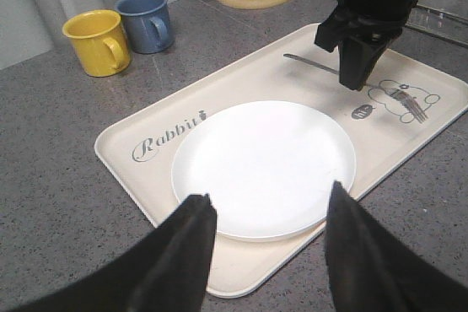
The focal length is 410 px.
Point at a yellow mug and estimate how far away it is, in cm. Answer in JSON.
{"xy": [94, 32], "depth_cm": 58.4}
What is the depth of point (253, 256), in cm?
35.4
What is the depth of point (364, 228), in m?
0.098
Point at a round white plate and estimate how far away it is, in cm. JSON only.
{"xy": [266, 158], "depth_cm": 43.3}
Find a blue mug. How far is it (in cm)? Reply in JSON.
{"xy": [143, 11], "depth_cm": 62.0}
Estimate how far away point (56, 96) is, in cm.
55.6
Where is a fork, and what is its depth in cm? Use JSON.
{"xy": [396, 94], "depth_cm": 45.8}
